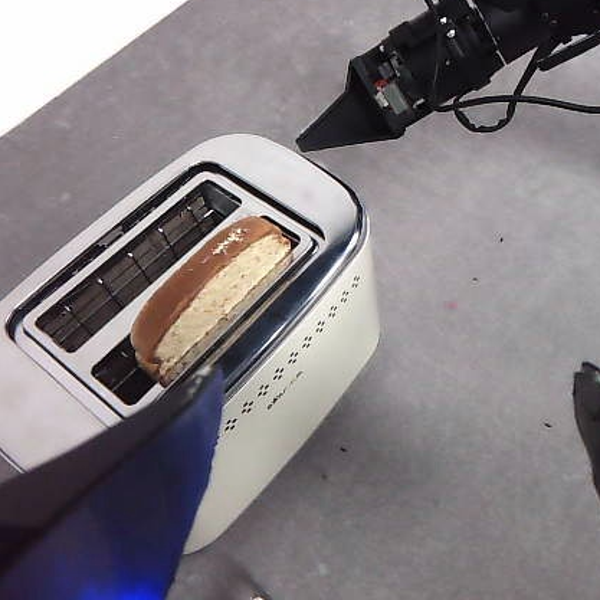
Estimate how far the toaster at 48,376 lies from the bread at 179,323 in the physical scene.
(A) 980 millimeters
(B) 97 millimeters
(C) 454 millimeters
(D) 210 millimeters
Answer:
B
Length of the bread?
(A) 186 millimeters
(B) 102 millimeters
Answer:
B
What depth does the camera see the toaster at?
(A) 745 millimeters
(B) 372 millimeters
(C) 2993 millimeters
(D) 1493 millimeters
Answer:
B
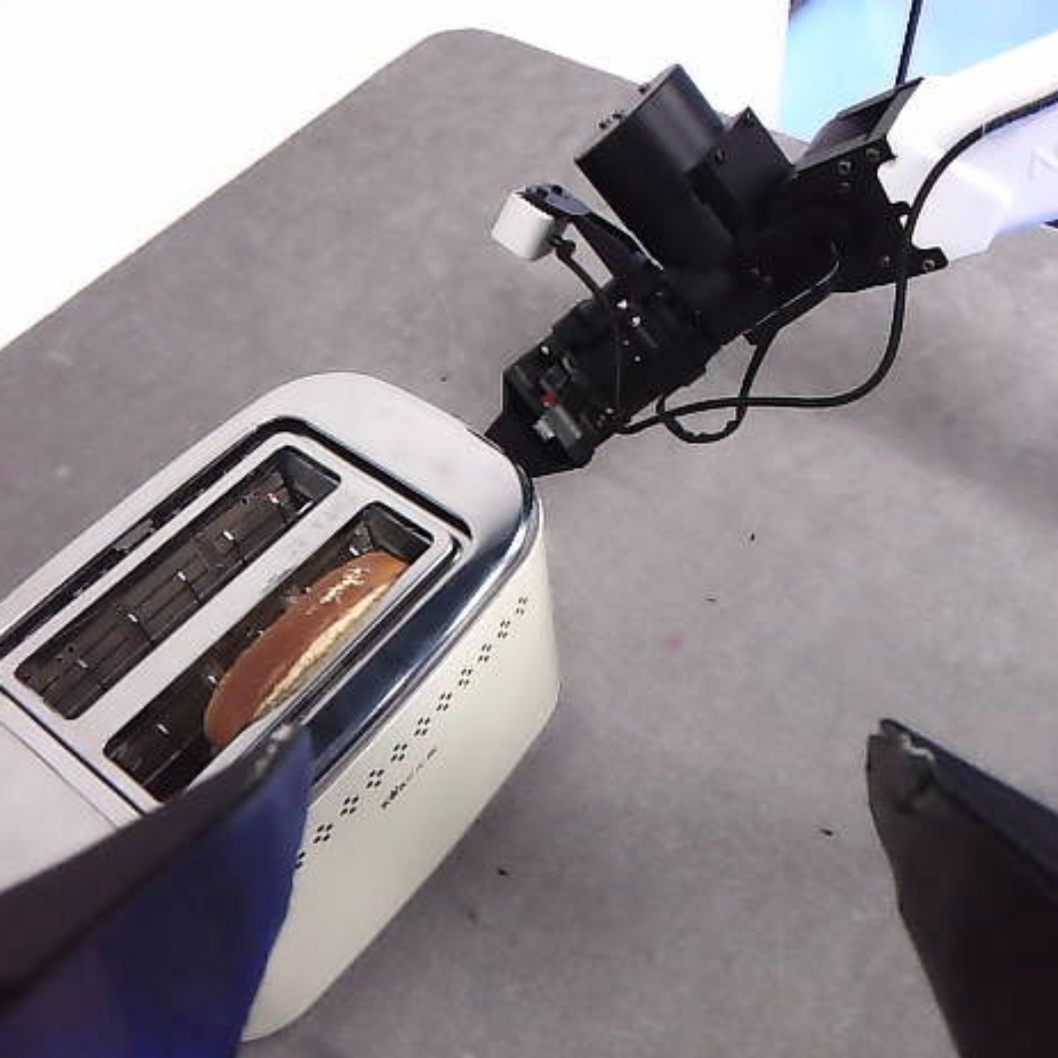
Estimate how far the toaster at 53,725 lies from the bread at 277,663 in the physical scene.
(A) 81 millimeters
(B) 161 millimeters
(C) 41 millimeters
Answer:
A
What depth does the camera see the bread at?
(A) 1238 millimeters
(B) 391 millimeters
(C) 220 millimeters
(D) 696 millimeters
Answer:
B
